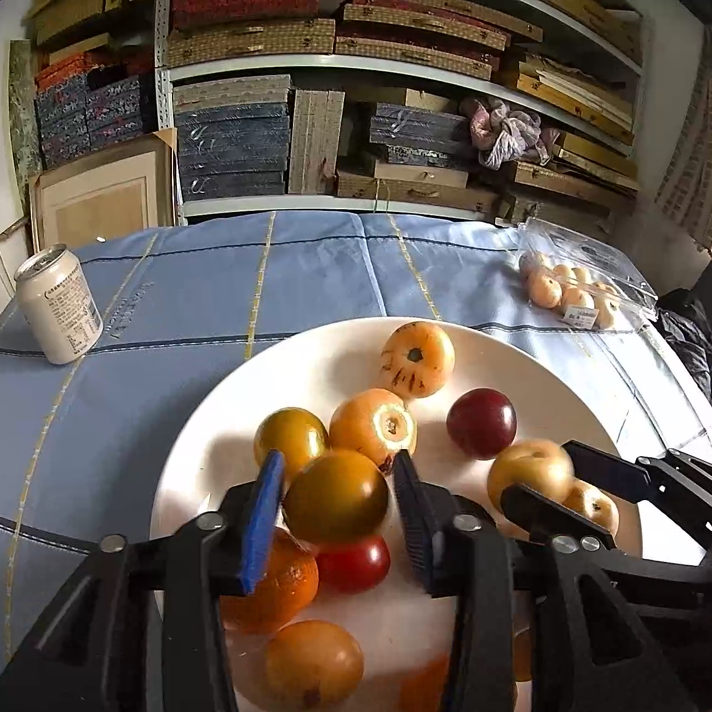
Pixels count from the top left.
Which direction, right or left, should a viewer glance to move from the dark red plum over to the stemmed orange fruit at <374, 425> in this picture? Left
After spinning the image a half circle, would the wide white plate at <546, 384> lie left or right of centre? Left
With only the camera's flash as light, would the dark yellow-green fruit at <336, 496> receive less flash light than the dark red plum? No
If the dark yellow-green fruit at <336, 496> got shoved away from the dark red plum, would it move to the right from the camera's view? No
